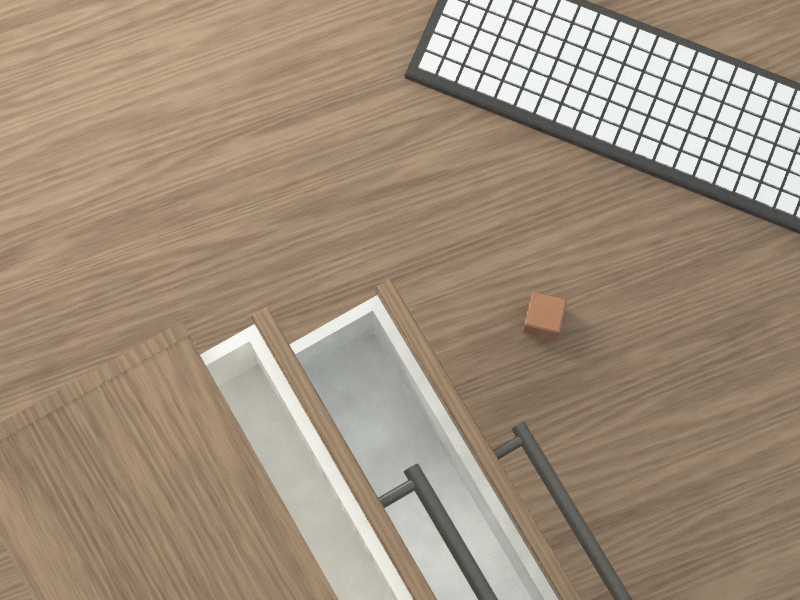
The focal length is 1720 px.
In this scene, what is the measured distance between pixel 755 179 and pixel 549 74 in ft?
0.68

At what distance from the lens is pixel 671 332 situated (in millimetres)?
1507

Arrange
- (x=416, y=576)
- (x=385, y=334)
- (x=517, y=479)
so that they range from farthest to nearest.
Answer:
(x=517, y=479), (x=385, y=334), (x=416, y=576)

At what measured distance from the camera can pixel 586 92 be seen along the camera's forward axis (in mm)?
1544

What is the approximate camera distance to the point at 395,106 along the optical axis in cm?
155.5

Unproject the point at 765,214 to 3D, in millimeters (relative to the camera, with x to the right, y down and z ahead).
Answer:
(323, -76, 1518)

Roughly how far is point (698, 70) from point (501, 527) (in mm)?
559

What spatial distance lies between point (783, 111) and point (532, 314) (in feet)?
0.98

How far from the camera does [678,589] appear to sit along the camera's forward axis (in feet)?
4.77

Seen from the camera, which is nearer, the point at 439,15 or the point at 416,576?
the point at 416,576

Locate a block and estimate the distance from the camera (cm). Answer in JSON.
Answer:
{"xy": [544, 316], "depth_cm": 147.9}

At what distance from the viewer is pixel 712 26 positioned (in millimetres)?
1573

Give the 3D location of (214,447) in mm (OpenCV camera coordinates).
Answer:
(-113, 90, 1045)

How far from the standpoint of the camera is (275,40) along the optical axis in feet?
5.15

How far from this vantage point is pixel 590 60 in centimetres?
154.8

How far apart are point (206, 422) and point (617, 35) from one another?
2.207 ft

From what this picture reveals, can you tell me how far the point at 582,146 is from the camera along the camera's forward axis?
5.050 feet

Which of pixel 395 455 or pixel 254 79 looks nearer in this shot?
pixel 395 455
